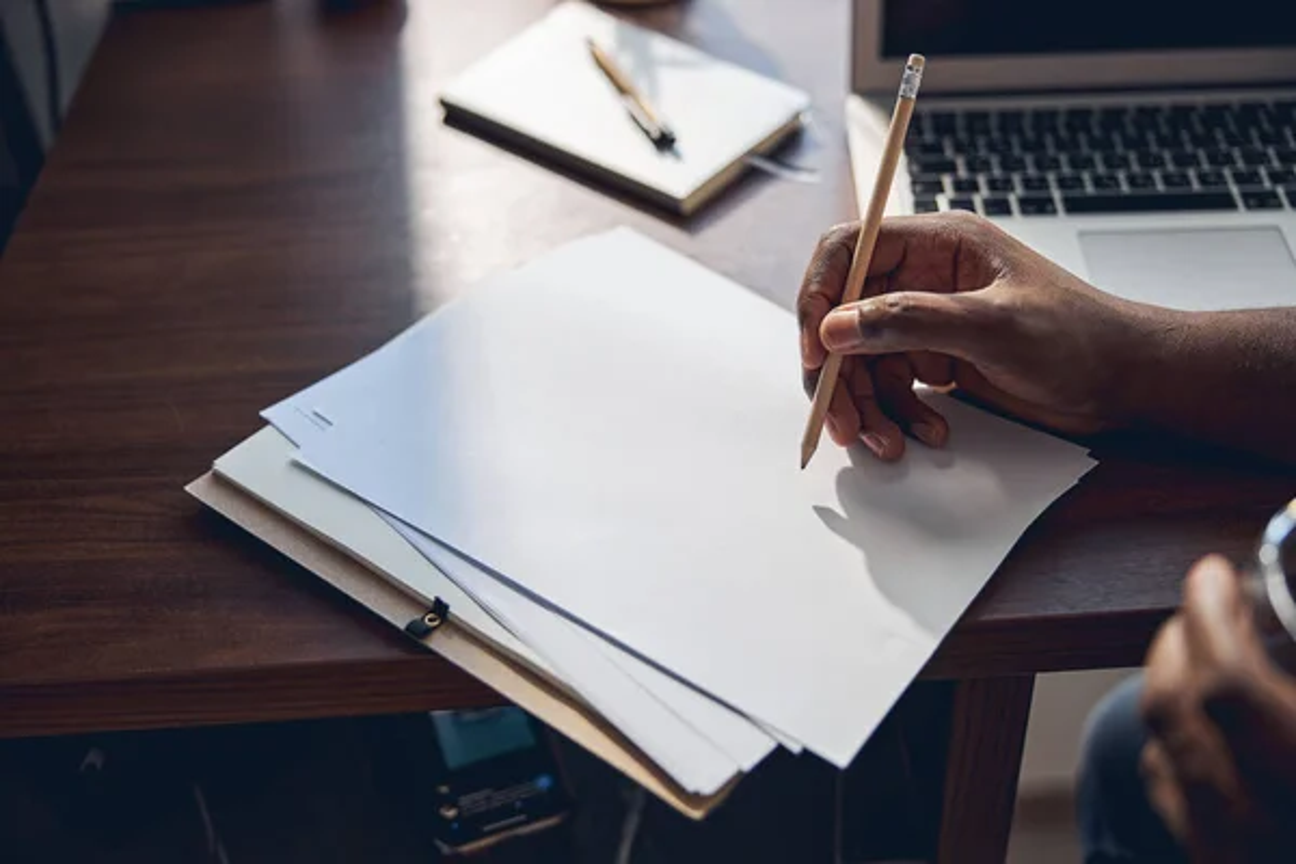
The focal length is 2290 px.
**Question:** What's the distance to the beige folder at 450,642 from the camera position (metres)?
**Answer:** 0.98m

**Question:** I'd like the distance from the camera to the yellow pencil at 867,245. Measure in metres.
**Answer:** 1.06m

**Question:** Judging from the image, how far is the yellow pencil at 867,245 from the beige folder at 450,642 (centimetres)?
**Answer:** 27cm

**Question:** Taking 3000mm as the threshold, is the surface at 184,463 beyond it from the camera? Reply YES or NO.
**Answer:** NO

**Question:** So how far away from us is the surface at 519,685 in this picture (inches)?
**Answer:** 38in

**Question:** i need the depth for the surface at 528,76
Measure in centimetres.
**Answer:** 130cm

